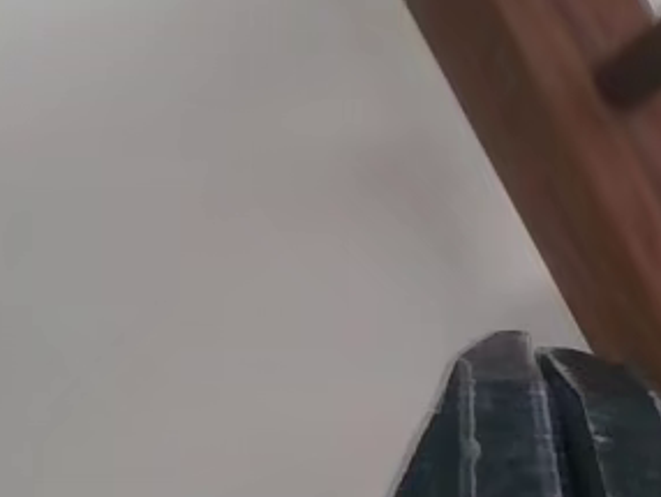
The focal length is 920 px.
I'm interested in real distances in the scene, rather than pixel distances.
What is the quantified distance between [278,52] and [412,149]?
2.5 centimetres

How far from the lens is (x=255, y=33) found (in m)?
0.139

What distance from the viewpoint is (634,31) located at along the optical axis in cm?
12.3

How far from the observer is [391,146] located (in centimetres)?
14.0

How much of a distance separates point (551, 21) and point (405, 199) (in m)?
0.034

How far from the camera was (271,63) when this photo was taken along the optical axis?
0.138 meters

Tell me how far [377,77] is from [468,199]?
24mm

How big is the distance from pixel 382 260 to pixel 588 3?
0.153ft

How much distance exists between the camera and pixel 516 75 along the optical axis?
125 mm

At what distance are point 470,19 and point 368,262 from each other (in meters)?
0.038

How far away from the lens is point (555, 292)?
0.143 meters

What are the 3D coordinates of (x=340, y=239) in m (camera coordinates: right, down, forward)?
(0.002, -0.001, 0.134)

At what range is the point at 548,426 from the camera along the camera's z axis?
0.073 metres

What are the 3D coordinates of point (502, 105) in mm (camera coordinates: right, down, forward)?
(25, -21, 130)

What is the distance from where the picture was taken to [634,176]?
0.120 meters

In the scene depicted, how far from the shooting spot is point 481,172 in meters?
0.144

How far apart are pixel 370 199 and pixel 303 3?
0.106ft

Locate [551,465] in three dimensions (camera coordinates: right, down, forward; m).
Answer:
(0.017, 0.017, 0.068)
